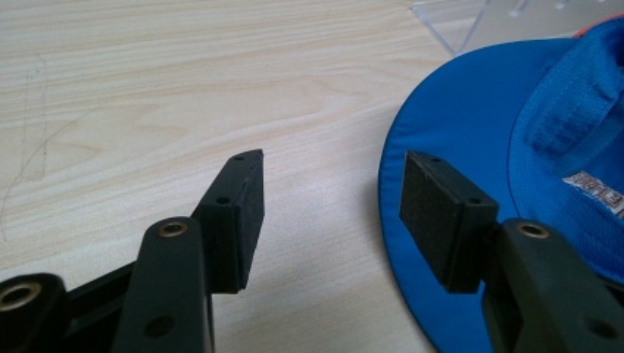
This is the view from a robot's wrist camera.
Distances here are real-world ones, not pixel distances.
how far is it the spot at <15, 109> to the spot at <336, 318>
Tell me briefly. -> About 18.8cm apart.
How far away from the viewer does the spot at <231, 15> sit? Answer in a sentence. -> The spot at <231, 15> sits about 21.9cm away.
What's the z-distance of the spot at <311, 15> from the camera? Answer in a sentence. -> The camera is 22.7cm from the spot at <311, 15>.
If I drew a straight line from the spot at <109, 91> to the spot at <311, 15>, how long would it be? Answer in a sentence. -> They're about 14.1cm apart.
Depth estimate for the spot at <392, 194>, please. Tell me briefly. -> Depth: 13.2cm.
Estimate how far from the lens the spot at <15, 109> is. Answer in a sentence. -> The depth is 16.2cm.
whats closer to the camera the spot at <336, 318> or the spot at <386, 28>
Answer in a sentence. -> The spot at <336, 318> is the nearer one.
